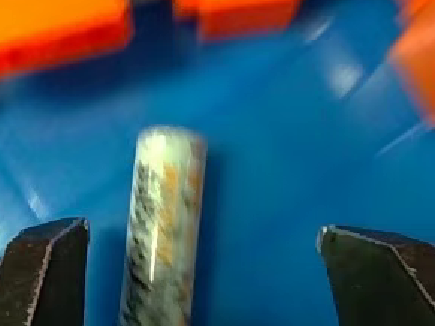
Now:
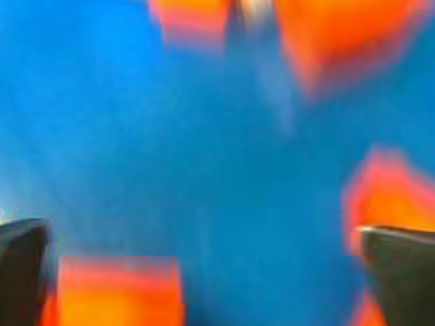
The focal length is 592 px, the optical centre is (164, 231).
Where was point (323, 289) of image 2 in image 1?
out of view
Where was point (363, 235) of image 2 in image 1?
on the gripper
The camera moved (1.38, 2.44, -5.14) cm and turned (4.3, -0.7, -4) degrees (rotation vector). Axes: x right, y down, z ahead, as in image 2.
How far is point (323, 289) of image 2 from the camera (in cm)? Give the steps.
Match in image 1: out of view, so can't triangulate
Depth by eye: about 15.3 cm
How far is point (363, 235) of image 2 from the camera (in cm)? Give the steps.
Match in image 1: it moves with the camera, so can't triangulate
Depth by eye: about 11.0 cm
